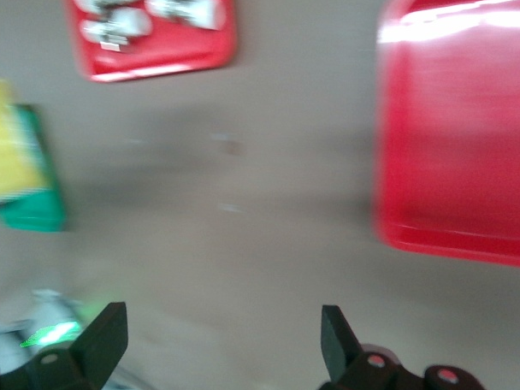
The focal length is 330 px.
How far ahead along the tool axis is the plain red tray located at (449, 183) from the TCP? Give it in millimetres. Roughly 276 millimetres.
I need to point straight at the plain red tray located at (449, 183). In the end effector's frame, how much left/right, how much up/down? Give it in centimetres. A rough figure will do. You'd move 28 centimetres right and 4 centimetres up.
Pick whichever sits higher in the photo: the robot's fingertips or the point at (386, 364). In the photo, the robot's fingertips appear higher than the point at (386, 364).
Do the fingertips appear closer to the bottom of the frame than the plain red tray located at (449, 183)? Yes.
